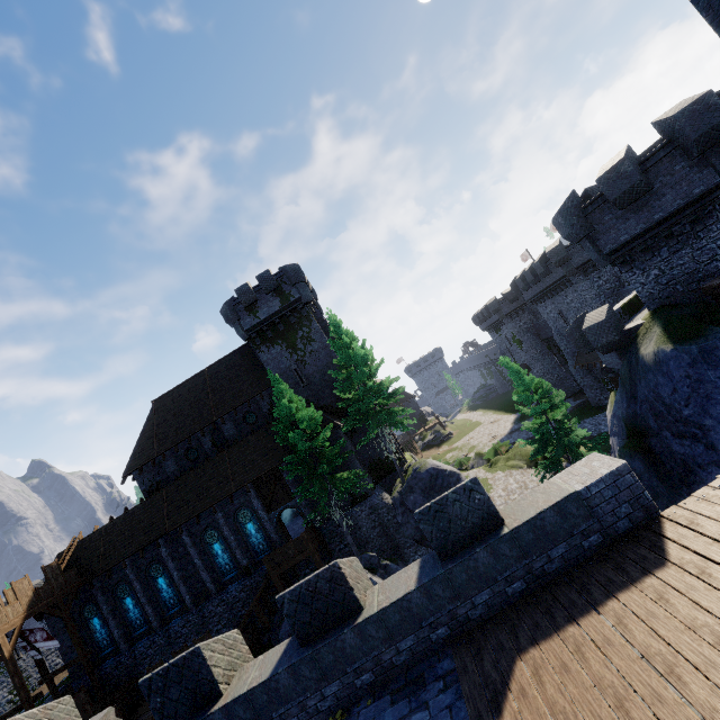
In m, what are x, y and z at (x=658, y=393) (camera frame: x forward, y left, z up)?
(15.99, -13.27, -1.47)

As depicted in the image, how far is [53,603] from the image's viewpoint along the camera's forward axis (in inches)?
974

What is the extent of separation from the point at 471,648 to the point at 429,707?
1025 millimetres

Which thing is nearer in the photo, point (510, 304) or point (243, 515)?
point (243, 515)

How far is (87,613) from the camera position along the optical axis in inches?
1093

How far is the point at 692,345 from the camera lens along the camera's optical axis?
14.2 metres

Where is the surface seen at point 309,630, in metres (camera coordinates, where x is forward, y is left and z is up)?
(6.53, 0.91, -4.91)

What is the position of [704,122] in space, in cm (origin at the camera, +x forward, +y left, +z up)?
(1336, -1280, 883)

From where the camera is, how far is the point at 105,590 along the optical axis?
27781mm

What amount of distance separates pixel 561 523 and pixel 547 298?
39129 mm

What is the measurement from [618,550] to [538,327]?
51445 millimetres

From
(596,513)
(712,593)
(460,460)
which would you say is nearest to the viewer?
(712,593)

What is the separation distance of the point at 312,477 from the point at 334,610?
17849 millimetres

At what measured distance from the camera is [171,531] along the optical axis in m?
27.8

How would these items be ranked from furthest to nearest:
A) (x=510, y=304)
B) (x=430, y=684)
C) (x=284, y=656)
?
1. (x=510, y=304)
2. (x=284, y=656)
3. (x=430, y=684)

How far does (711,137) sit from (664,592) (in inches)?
668

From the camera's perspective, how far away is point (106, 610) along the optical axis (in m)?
27.2

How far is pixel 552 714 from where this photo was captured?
413 centimetres

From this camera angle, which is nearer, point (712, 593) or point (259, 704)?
point (712, 593)

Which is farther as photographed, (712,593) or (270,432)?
(270,432)

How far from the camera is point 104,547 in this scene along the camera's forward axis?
28609 millimetres

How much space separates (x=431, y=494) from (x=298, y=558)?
978cm

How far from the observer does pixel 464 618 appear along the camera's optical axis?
6125 millimetres
